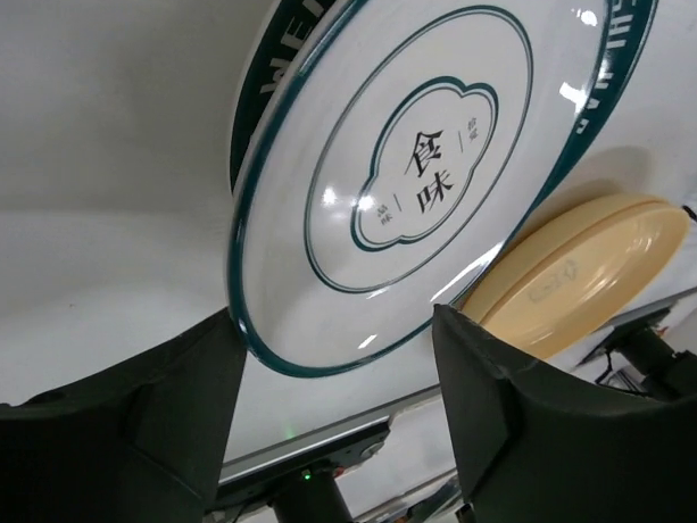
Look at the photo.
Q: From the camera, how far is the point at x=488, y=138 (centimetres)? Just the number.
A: 17.2
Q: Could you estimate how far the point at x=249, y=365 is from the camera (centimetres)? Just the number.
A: 24.9
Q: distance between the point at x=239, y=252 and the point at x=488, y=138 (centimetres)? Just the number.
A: 11.3
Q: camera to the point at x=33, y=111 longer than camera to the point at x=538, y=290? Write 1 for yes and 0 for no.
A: 0
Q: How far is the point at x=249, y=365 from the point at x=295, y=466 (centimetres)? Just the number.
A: 19.9
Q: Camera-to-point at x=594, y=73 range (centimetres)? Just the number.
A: 18.0
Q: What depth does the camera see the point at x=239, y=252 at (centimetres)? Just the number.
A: 10.6
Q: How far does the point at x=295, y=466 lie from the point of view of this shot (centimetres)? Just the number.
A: 40.1
